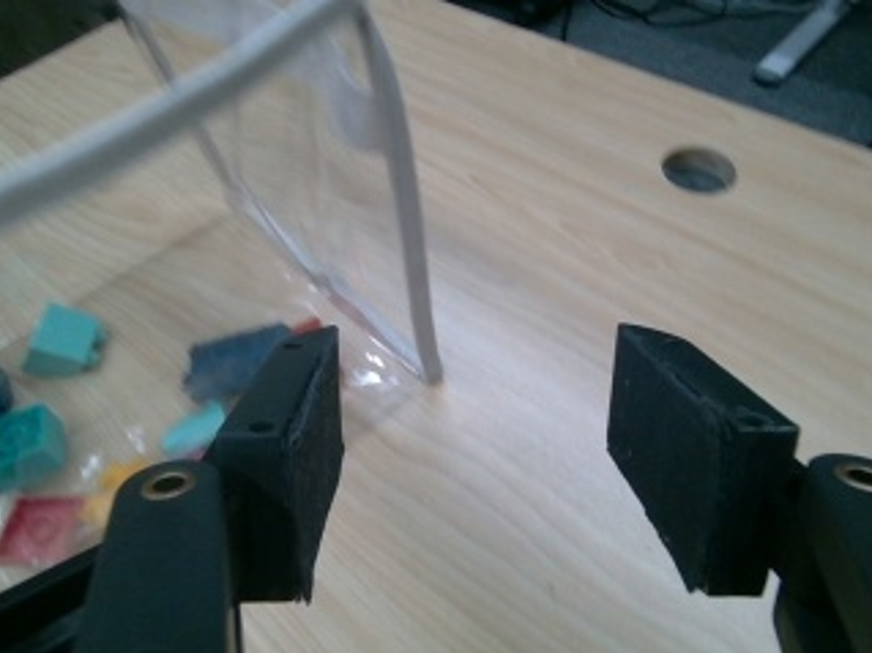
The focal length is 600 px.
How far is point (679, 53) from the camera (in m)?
1.601
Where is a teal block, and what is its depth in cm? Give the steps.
Location: (23, 452)
Endpoints: (8, 417), (31, 484)
Size in pixels = √((31 - 8)² + (484 - 417)²) = 71 px
True size ≈ 3.7 cm
Depth = focal length · true size / size in pixels = 600 · 3.7 / 71 = 31.3 cm
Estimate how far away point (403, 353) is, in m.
0.336
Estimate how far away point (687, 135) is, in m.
0.431
